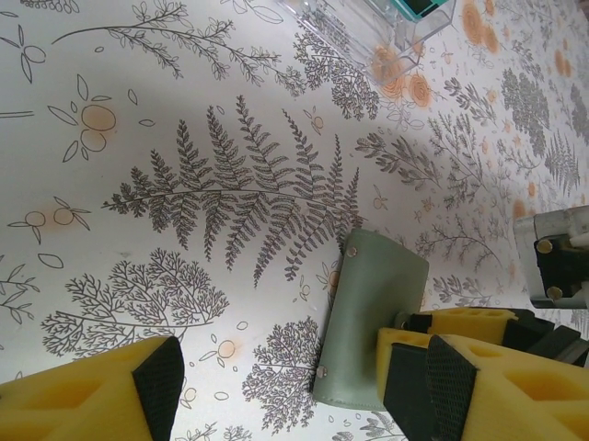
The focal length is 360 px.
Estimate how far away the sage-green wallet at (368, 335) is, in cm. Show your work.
Real size ≈ 10.6 cm
Endpoints: (352, 408), (391, 239)
Size in the image = √((391 - 352)² + (408 - 239)²) = 173 px
Depth = focal length · real size / size in the image = 360 · 10.6 / 173 = 22.1 cm
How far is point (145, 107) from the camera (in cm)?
16.2
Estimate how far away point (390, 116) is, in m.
0.27
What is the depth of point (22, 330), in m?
0.13
